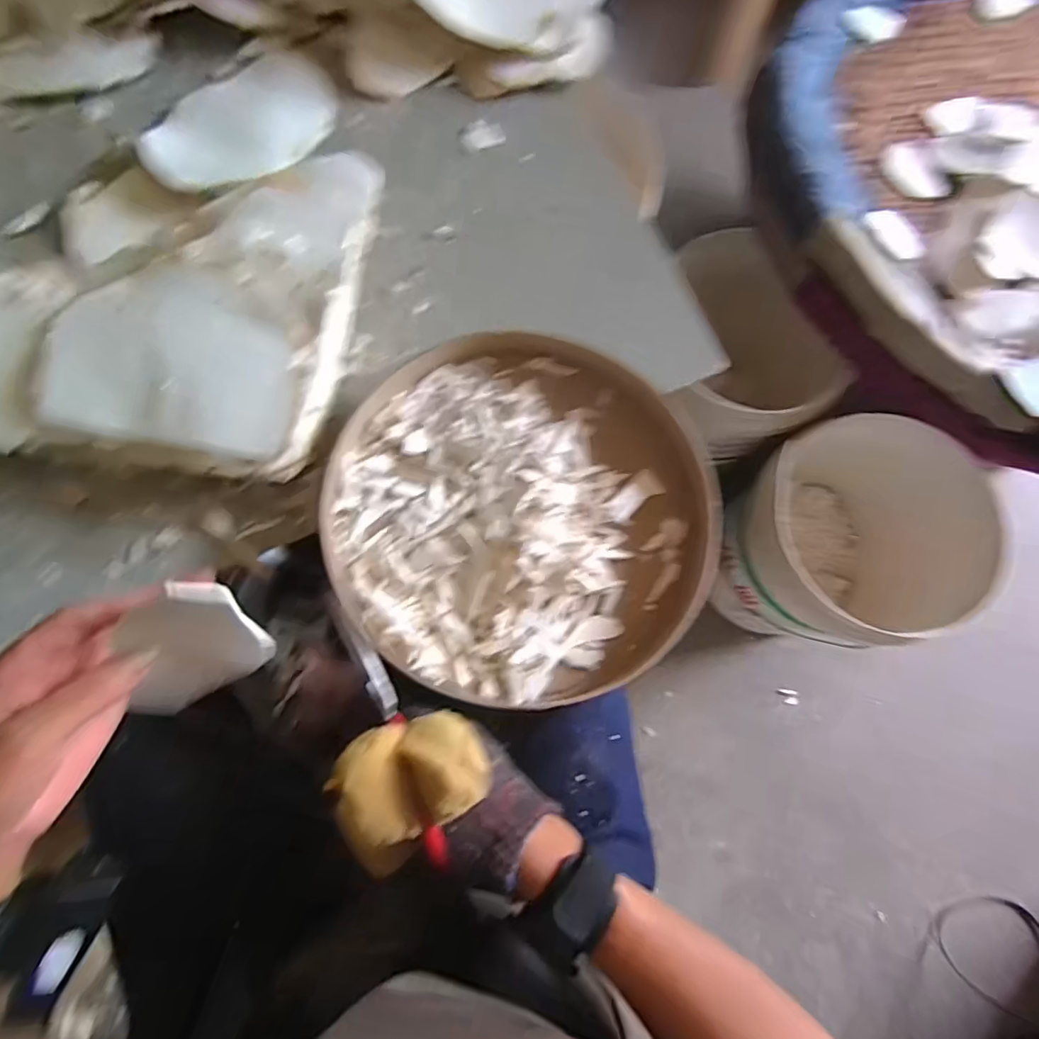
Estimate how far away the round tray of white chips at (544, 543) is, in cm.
44.8
